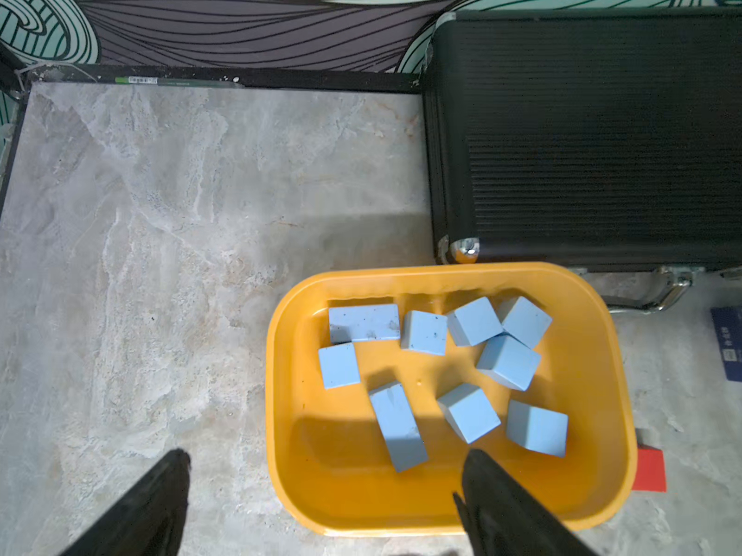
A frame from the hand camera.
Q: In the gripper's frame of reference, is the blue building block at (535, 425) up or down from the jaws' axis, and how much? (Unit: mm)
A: 113 mm down
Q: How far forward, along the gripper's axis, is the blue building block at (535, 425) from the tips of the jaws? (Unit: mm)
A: 106 mm
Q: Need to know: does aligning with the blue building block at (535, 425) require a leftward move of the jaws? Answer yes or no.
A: No
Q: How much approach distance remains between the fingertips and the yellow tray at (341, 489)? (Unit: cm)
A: 8.7 cm
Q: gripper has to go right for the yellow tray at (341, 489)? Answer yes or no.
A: Yes
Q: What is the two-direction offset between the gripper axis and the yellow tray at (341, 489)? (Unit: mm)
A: 13 mm right, 157 mm down
